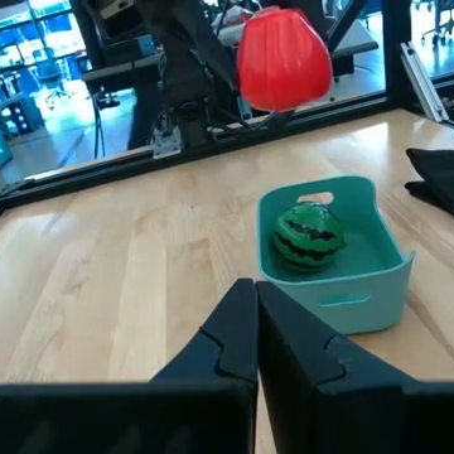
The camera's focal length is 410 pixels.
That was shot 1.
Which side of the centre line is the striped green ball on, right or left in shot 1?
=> right
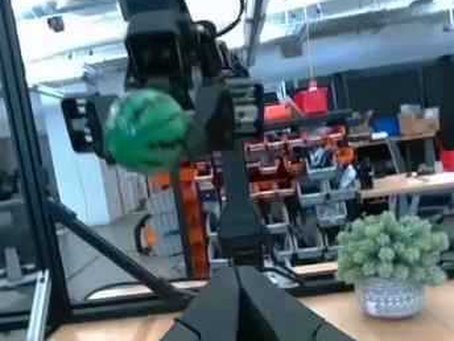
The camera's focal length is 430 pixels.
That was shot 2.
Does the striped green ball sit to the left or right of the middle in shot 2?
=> left
